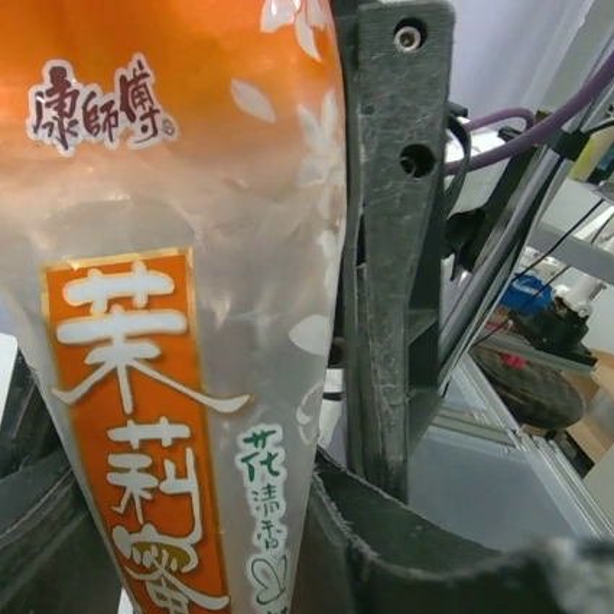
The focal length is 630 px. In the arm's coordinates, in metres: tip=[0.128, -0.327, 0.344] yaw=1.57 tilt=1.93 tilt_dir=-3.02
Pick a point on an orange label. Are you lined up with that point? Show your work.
Orange label: pixel (119, 299)
Where the gripper would land if it went straight down: below the image
Offset right in the image: about -0.023 m
Offset up in the image: about -0.044 m (as if seen from straight overhead; perspective puts the point's pixel above the landing spot)
Image right, in the arm's axes = (cos(yaw), sin(yaw)) = (cos(1.57), sin(1.57)) = (0.001, 1.000)
Image up, in the arm's axes = (-sin(yaw), cos(yaw)) = (-1.000, 0.001)
Move = offset right * image right + offset up * image up = -0.023 * (0.001, 1.000) + (-0.044) * (-1.000, 0.001) = (0.044, -0.023) m
New position = tip + move = (0.128, -0.327) + (0.044, -0.023) = (0.172, -0.350) m
Length of the move = sqrt(0.044^2 + (-0.023)^2) = 0.050 m
Lined up (within 0.02 m)? 0.050 >= 0.02, so no
